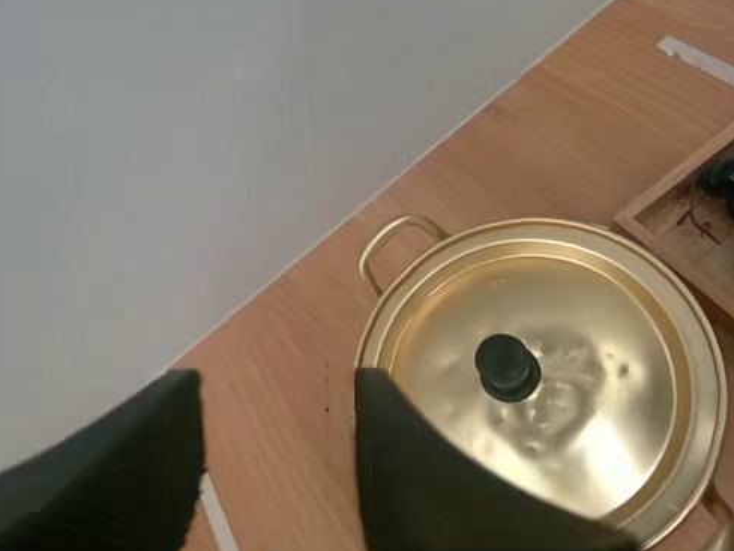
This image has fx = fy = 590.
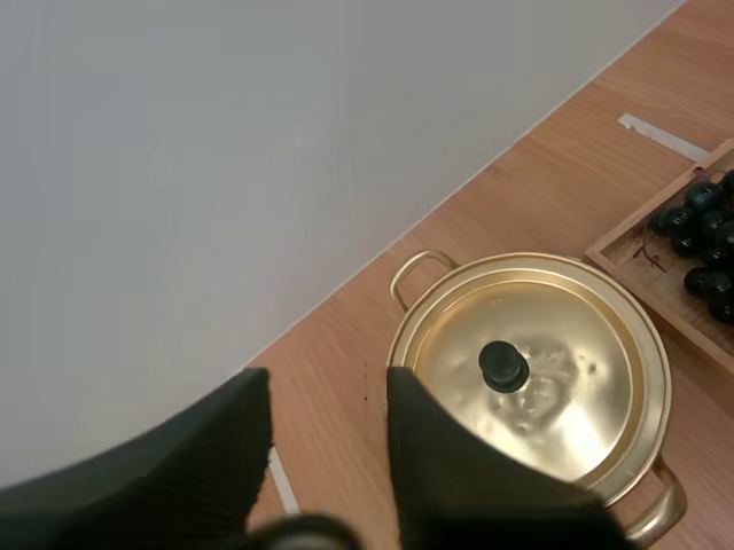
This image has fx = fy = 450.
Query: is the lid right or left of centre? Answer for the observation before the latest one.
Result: right
